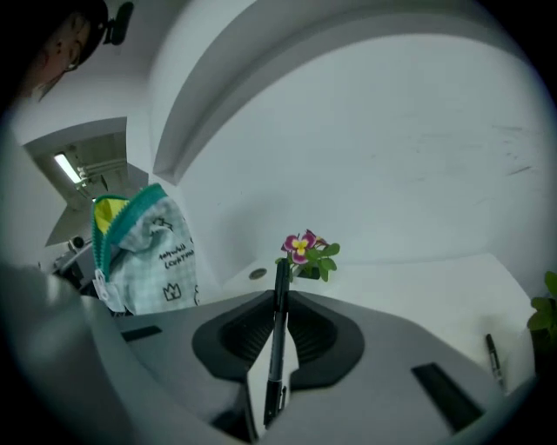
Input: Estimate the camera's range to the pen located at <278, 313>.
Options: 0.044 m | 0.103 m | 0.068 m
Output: 0.103 m
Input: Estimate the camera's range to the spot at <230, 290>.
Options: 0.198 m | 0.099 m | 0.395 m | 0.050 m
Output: 0.395 m
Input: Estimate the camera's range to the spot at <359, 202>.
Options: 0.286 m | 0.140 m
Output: 0.286 m
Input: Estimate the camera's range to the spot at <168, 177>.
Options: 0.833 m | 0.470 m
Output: 0.833 m
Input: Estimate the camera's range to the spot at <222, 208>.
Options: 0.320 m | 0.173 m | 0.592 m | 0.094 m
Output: 0.592 m
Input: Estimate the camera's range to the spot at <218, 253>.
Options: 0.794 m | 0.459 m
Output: 0.794 m
